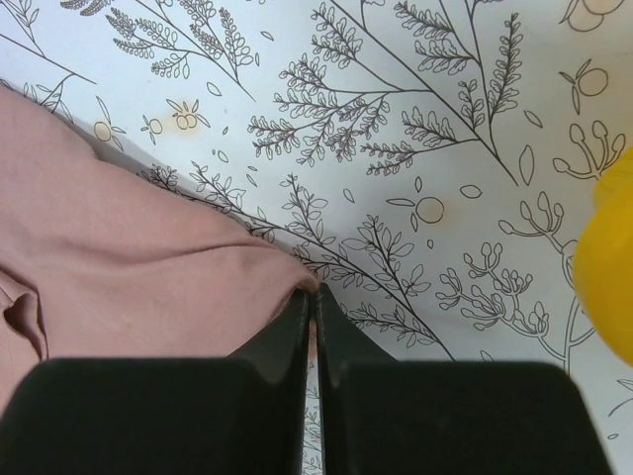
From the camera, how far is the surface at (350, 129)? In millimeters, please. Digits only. 127
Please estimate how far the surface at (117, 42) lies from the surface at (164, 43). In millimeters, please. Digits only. 21
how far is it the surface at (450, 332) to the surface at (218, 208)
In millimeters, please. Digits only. 100
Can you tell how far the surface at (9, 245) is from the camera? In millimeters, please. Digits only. 189
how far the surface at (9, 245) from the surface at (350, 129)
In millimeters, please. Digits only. 178
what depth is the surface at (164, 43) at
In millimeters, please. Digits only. 137
